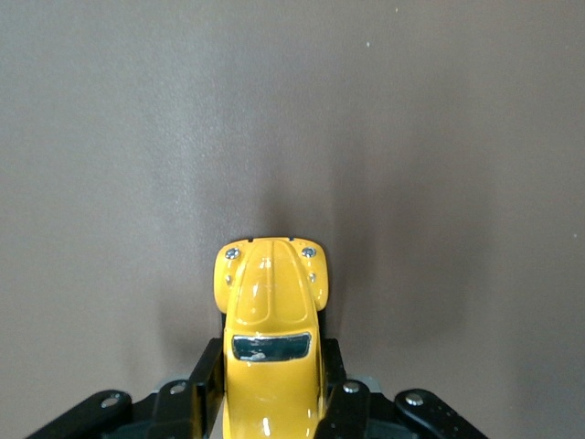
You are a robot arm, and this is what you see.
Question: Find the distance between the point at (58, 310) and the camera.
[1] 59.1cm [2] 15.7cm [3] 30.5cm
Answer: [2] 15.7cm

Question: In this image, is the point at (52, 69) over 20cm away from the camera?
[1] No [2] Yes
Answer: [1] No

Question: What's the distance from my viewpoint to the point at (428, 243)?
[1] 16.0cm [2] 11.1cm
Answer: [1] 16.0cm

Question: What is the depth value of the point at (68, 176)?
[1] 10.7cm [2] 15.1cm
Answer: [2] 15.1cm

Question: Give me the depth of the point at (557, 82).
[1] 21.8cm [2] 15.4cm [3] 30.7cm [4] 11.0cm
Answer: [2] 15.4cm

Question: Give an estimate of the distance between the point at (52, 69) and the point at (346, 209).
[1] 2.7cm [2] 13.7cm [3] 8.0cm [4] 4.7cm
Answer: [2] 13.7cm

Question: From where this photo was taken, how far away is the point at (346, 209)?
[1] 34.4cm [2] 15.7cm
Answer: [2] 15.7cm

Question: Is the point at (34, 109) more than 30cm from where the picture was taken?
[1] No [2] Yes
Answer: [1] No

